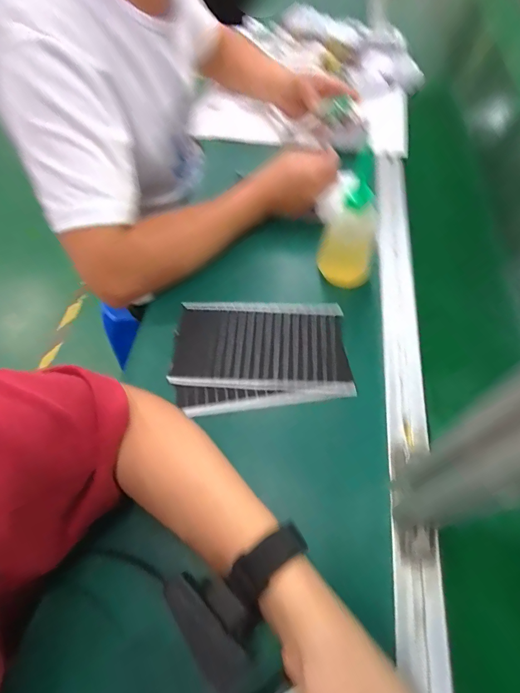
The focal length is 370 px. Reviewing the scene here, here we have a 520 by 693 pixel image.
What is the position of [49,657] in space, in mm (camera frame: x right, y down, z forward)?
(-161, 238, 284)

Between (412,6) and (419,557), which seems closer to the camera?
(419,557)

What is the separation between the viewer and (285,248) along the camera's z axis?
54.0 centimetres

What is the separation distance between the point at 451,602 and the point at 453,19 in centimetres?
178.5

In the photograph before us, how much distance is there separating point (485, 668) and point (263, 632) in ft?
0.77

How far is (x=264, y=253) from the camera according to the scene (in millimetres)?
536

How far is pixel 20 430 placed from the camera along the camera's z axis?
0.735 ft

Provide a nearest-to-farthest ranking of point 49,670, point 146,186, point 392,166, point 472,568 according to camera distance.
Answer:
1. point 49,670
2. point 472,568
3. point 146,186
4. point 392,166

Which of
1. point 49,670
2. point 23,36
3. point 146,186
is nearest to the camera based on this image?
point 49,670

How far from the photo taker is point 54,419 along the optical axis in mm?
244

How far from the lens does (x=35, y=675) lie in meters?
0.28

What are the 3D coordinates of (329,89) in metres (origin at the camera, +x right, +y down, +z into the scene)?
(0.113, -0.420, 0.606)

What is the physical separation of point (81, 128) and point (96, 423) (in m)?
0.33

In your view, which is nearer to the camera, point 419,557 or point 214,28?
point 419,557

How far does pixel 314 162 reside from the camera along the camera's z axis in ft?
1.58

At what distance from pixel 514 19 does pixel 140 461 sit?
6.266 feet

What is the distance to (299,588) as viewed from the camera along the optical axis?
0.757ft

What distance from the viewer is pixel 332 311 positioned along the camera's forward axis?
18.08 inches

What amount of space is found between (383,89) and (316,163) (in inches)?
15.90

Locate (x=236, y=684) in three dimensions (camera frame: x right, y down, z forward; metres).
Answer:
(-0.018, 0.253, 0.278)

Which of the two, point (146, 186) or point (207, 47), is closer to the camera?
point (146, 186)

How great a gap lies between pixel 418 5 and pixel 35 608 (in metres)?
1.86

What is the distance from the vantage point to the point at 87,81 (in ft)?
1.33
